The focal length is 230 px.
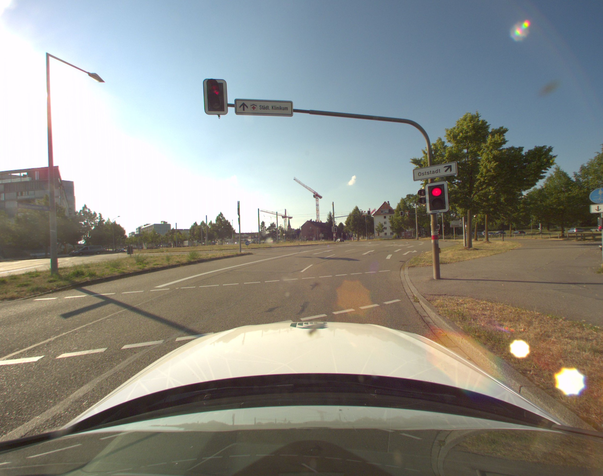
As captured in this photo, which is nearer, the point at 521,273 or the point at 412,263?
the point at 521,273

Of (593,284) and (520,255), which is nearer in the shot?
(593,284)

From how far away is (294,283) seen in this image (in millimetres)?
7634

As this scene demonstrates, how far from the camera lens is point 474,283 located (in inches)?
257

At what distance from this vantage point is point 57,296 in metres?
6.50

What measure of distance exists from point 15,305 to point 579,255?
20.3 m

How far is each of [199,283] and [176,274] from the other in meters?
2.97

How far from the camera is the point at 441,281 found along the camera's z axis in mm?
7041

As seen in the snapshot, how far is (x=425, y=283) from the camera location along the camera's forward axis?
6.98 metres

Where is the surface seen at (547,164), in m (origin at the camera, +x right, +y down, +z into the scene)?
(13.33, -3.92, 12.44)

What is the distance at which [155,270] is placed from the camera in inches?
454

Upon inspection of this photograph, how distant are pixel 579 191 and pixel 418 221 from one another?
43804mm

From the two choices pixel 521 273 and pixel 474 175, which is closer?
pixel 521 273

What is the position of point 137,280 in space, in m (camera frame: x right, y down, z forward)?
(-6.64, 1.70, 8.91)

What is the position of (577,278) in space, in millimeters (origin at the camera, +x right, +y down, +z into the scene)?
(7511, 1129, 6241)

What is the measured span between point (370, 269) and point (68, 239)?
6893 cm

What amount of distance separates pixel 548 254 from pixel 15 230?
229 ft

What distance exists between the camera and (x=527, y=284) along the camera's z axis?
606 cm

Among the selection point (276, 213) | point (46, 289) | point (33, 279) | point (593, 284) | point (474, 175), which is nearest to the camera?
point (593, 284)

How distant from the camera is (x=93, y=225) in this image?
57.2 meters

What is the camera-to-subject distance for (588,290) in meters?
5.05

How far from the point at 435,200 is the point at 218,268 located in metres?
15.8

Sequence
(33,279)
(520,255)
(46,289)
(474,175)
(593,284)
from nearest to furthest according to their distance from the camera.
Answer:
(593,284)
(46,289)
(33,279)
(520,255)
(474,175)
